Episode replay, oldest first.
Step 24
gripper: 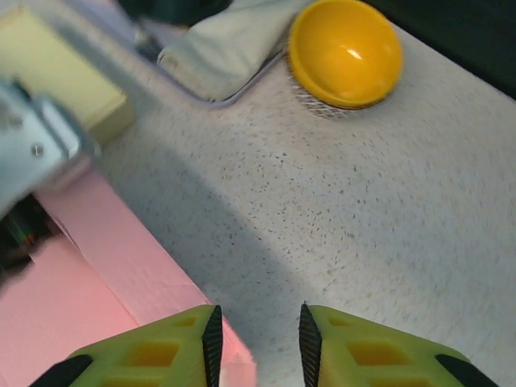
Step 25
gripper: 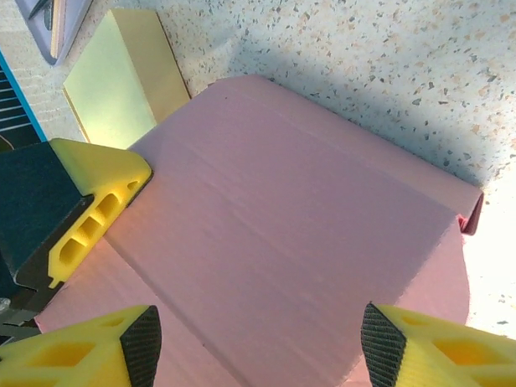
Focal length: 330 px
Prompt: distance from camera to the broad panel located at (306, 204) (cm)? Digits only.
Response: 14

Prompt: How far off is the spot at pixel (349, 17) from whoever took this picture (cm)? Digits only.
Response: 17

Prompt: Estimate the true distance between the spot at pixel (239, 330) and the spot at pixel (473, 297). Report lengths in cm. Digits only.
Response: 14

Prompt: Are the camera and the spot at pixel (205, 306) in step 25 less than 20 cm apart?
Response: yes

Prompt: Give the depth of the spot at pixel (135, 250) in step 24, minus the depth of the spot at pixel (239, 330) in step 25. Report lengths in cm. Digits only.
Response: 9

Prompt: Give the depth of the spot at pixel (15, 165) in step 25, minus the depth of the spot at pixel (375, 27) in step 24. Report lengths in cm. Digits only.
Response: -19

